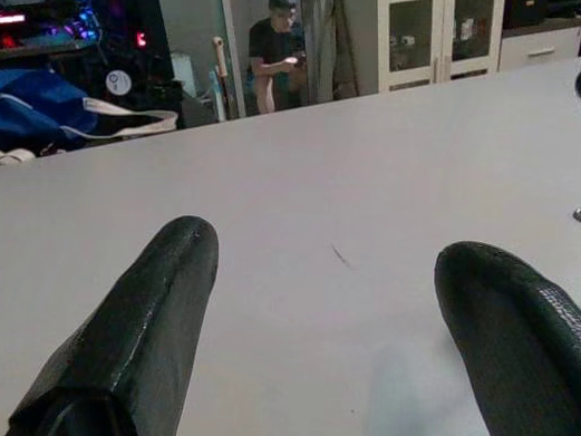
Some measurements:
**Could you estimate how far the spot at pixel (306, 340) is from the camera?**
about 24.8 cm

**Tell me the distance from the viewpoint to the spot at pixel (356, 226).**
about 36.1 cm

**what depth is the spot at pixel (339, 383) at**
about 21.9 cm

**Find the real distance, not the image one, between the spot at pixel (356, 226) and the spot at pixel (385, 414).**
about 17.8 cm

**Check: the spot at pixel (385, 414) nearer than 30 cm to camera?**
yes

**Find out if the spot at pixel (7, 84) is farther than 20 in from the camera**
yes

